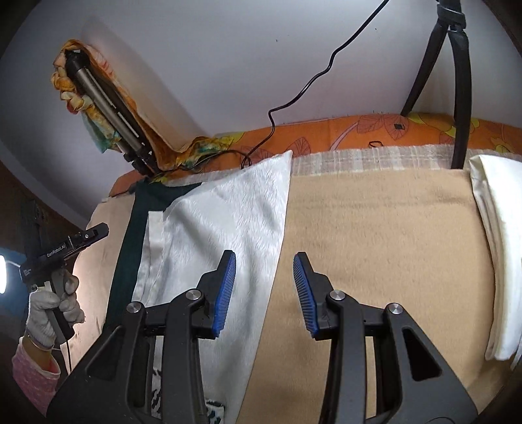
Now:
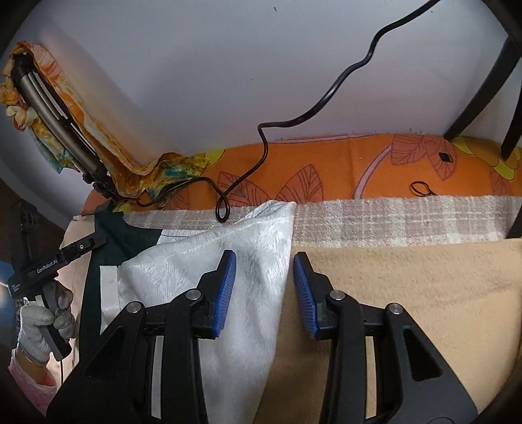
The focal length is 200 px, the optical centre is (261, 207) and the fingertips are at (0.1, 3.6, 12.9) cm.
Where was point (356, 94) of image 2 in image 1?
[332, 90]
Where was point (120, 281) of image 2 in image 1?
[167, 219]
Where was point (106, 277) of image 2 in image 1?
[154, 217]
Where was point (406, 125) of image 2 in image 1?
[369, 108]
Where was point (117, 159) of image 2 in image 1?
[161, 139]
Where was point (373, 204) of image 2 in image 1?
[340, 152]
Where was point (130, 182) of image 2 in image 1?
[165, 161]
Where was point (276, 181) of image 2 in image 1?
[280, 148]
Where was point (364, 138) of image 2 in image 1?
[339, 119]
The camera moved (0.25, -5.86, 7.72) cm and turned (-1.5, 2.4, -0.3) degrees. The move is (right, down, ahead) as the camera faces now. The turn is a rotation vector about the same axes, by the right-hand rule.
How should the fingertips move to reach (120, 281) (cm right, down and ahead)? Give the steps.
Same point in image 1: (167, 219)
Lens distortion: too large to triangulate
Estimated depth ~ 13.8 cm
Right of the camera ~ -12.7 cm
Down from the camera ~ 6.7 cm
From the fingertips = (right, down, depth) - fingertips = (-12.7, 6.7, 13.8) - (0.1, 3.6, 12.9) = (-12.8, 3.1, 0.9) cm
Would closing now pinch that exact spot? no
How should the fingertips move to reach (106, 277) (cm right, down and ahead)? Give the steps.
Same point in image 1: (154, 217)
Lens distortion: too large to triangulate
Estimated depth ~ 14.2 cm
Right of the camera ~ -15.1 cm
Down from the camera ~ 6.9 cm
From the fingertips = (right, down, depth) - fingertips = (-15.1, 6.9, 14.2) - (0.1, 3.6, 12.9) = (-15.2, 3.3, 1.3) cm
Would closing now pinch that exact spot? no
